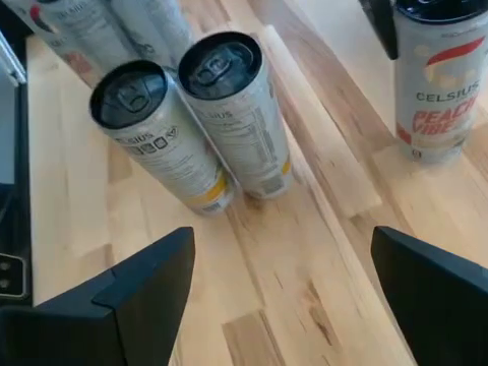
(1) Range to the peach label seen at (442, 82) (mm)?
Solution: It's roughly 199 mm from the lens.
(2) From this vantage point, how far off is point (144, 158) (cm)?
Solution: Roughly 23.0 cm.
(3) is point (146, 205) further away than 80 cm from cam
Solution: no
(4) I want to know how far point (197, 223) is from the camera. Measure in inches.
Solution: Maybe 13.2 in.
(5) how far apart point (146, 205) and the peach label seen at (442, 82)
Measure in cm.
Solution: I get 29.0 cm.
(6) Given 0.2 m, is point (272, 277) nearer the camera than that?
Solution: no
